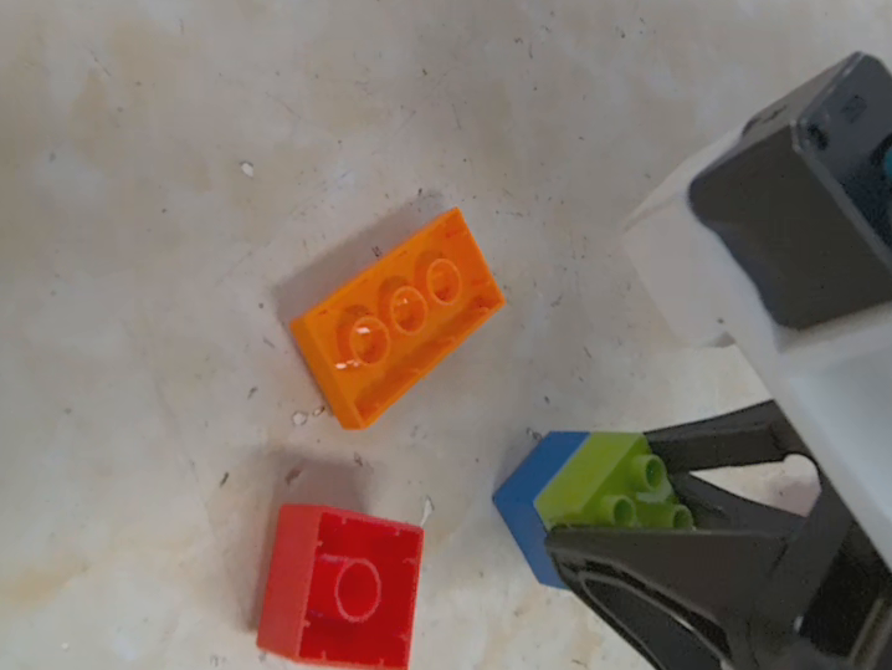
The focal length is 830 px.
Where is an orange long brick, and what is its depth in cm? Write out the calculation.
Pixel: (420, 301)
Edge pixels: (367, 269), (435, 364)
Apparent size = √((435 − 367)² + (364 − 269)²) = 117 px
Physical size ≈ 3.1 cm
Depth = focal length × physical size / apparent size = 830 × 3.1 / 117 = 22.0 cm
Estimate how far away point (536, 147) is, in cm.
29.2
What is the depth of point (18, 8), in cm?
19.9
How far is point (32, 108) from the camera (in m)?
0.20
